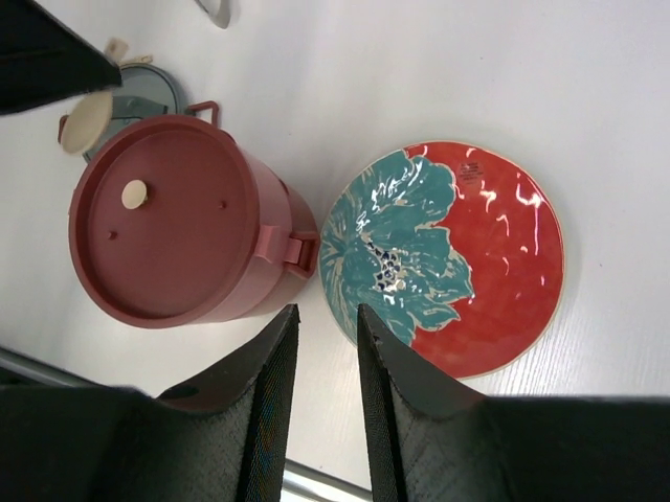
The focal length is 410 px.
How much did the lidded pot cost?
The photo can't show what the pot cost.
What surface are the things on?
They are on a plain white surface.
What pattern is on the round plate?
A large teal flower
Tell me how far into the scene the red plate at pixel (503, 272) sits, measured from the camera. Report lengths in cm. Digits only.
36.0
